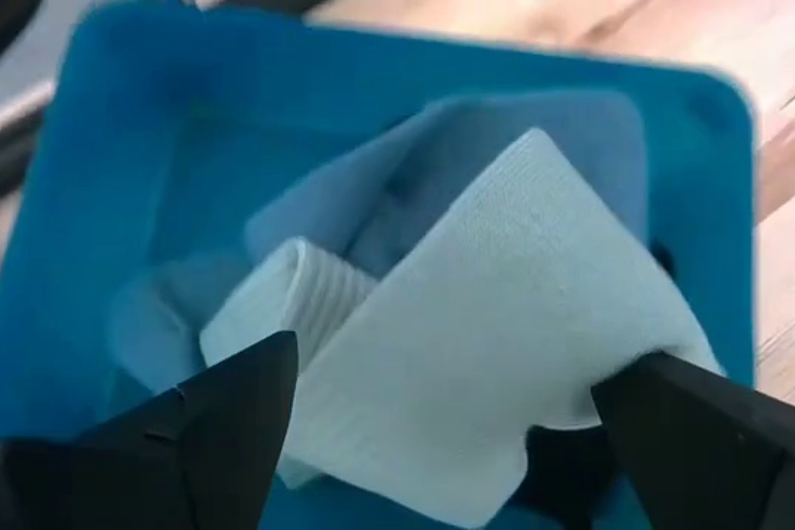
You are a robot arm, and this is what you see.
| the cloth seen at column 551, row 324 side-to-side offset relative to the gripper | 18 millimetres right |
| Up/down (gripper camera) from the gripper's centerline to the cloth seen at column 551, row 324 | Up |
